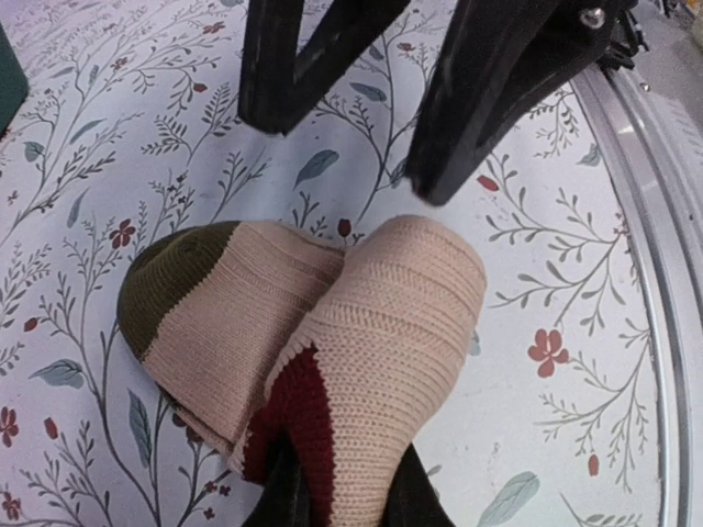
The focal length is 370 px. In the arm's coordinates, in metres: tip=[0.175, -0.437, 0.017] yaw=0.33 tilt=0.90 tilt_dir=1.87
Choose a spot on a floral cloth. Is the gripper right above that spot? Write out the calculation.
Floral cloth: pixel (127, 148)
Going straight down, the gripper lands at: (349, 447)
Gap right in the picture ≈ -0.118 m
Gap up in the picture ≈ 0.133 m
Picture right, in the arm's axes = (cos(yaw), sin(yaw)) = (cos(0.33), sin(0.33)) = (0.946, 0.324)
Picture up, in the arm's axes = (-sin(yaw), cos(yaw)) = (-0.324, 0.946)
Move = gap right × picture right + gap up × picture up = -0.118 × (0.946, 0.324) + 0.133 × (-0.324, 0.946) = (-0.155, 0.088) m
Target = tip + move = (0.175, -0.437) + (-0.155, 0.088) = (0.020, -0.349) m
Length of the move = √((-0.155)² + 0.088²) = 0.178 m
Lined up (within 0.02 m)? 0.178 ≥ 0.02, so no
